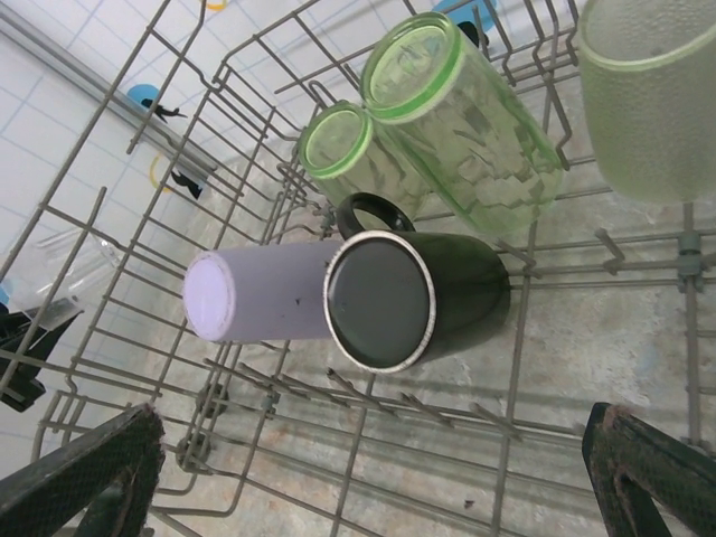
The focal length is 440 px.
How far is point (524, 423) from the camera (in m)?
0.253
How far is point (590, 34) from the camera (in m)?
0.189
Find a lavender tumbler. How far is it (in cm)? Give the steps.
Location: (260, 293)
Edge pixels: (261, 246), (265, 340)
Size in the image = √((265 − 261)² + (340 − 246)²) = 94 px
Real size ≈ 6.7 cm
Depth = focal length × real size / size in the image = 440 × 6.7 / 94 = 31.4 cm
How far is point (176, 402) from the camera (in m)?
0.538
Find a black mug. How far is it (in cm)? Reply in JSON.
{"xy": [411, 297], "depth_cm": 22.9}
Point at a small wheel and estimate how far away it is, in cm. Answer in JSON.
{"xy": [217, 407], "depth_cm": 41.2}
